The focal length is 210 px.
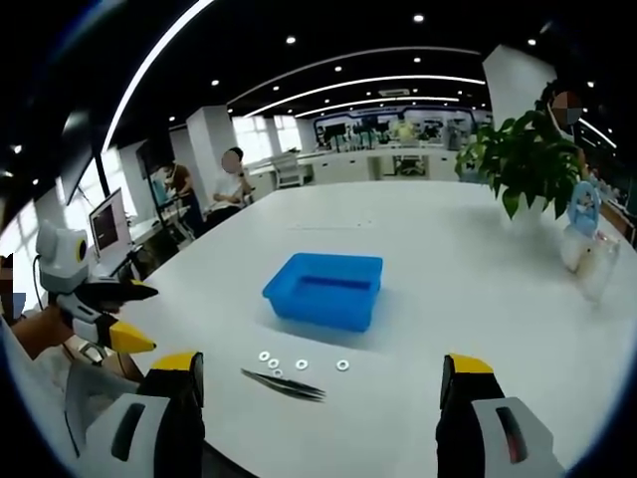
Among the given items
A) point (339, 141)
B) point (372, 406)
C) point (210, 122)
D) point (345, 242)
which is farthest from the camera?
point (339, 141)

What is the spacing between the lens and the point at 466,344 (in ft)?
0.70

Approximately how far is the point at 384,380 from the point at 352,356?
0.183 feet

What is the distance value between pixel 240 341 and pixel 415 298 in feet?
0.95

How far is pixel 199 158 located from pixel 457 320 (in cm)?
441.7

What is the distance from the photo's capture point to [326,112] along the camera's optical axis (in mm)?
5079

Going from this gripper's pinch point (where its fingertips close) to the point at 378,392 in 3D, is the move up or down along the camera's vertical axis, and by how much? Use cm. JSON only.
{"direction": "down", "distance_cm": 9.7}

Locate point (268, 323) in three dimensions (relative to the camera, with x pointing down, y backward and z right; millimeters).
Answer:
(115, -327, -88)

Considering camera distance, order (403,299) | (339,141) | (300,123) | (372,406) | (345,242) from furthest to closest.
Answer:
(300,123)
(339,141)
(345,242)
(403,299)
(372,406)

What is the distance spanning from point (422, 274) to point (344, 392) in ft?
0.83

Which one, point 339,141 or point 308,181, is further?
point 339,141

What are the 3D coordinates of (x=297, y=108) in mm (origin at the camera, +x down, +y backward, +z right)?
(-4129, -4919, -690)

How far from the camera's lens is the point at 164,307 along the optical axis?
16.02 inches

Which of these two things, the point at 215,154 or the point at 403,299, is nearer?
the point at 403,299

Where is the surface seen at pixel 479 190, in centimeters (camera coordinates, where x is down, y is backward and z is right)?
(-27.6, -70.5, 69.4)

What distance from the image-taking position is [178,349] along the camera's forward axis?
0.29 metres

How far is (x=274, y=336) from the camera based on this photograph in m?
0.30

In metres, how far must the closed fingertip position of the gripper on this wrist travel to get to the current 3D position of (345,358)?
0.14

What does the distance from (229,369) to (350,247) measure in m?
0.36

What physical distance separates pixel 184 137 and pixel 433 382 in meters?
5.33

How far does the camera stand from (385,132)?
4338 mm

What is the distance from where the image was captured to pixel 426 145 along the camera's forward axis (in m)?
3.41

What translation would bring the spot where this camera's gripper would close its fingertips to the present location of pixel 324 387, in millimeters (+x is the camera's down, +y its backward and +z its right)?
(99, -90, 0)

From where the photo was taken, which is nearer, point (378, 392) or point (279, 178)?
point (378, 392)

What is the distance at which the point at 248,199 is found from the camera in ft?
7.11

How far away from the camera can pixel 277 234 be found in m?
0.64

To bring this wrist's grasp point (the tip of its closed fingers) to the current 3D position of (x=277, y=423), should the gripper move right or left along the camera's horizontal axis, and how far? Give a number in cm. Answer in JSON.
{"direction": "left", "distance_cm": 5.4}
